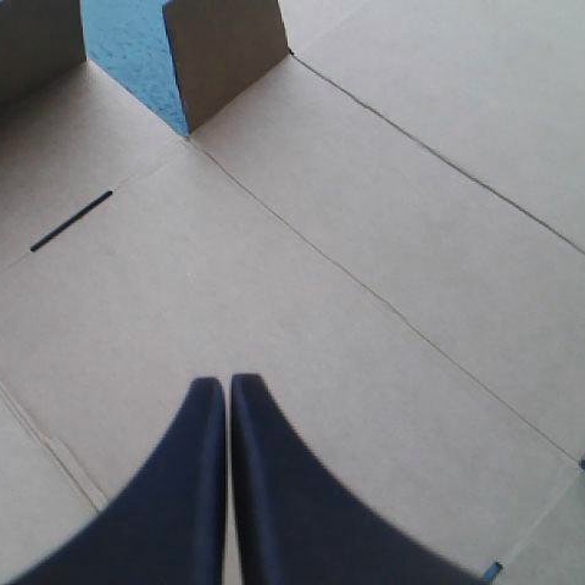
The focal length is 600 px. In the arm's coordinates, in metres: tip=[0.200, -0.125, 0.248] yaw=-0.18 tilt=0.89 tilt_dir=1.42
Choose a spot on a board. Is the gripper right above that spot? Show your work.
Board: at (347, 269)
Going straight down, the gripper lands at: (248, 531)
Error right in the image ≈ 0.064 m
Error up in the image ≈ 0.135 m
Image right, in the arm's axes = (cos(yaw), sin(yaw)) = (cos(-0.18), sin(-0.18)) = (0.984, -0.179)
Image up, in the arm's axes = (-sin(yaw), cos(yaw)) = (0.179, 0.984)
Move = error right × image right + error up × image up = 0.064 × (0.984, -0.179) + 0.135 × (0.179, 0.984) = (0.087, 0.121) m
New position = tip + move = (0.200, -0.125) + (0.087, 0.121) = (0.287, -0.004) m
Distance to move = √(0.087² + 0.121²) = 0.149 m
Lined up (within 0.02 m)? 0.149 ≥ 0.02, so no
